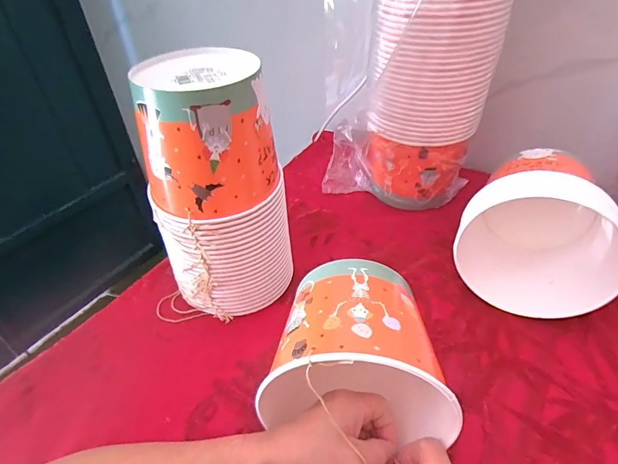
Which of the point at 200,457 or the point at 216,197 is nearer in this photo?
the point at 200,457

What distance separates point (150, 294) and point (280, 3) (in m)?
0.743

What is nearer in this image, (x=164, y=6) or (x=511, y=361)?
(x=511, y=361)

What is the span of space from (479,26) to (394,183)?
0.825 feet

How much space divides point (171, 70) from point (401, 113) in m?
0.319

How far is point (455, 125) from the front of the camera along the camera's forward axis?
1.822 feet

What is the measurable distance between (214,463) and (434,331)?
0.294m

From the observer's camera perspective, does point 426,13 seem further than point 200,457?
Yes

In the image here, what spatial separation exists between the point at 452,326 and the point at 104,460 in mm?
394

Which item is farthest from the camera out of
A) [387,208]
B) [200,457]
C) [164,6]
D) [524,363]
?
[164,6]

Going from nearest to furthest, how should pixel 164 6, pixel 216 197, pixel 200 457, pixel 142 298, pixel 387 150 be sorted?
1. pixel 200 457
2. pixel 216 197
3. pixel 142 298
4. pixel 387 150
5. pixel 164 6

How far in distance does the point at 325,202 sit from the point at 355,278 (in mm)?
339

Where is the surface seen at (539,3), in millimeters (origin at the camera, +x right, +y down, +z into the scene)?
(347, -346, 590)

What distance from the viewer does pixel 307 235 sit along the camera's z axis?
60.9cm

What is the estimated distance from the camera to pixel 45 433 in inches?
15.37

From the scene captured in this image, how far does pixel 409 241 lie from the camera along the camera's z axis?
0.590m

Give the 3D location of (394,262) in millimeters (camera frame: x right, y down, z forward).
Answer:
(123, 44, 551)

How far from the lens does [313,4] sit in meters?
0.895

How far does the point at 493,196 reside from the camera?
0.482 metres

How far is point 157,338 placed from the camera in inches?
18.79

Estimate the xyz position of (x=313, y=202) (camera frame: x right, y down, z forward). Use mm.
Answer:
(6, -55, 687)

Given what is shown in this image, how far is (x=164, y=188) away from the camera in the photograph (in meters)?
0.398

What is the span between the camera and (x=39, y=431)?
1.283ft
